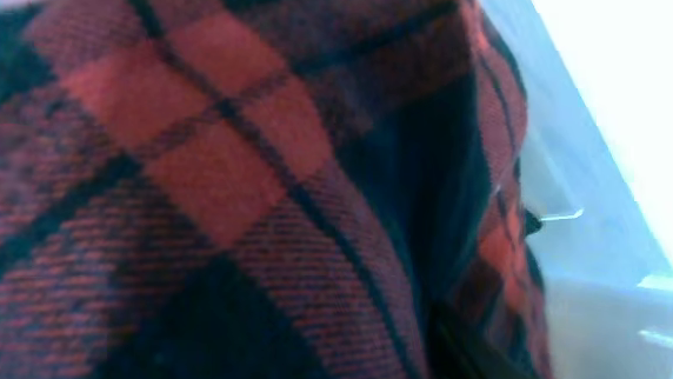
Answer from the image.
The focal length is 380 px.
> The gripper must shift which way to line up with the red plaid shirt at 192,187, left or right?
Left.
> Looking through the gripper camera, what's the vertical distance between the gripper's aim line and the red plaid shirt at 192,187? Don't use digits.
Up: forty-seven millimetres.
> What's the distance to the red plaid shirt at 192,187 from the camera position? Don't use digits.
Fifty-eight millimetres.
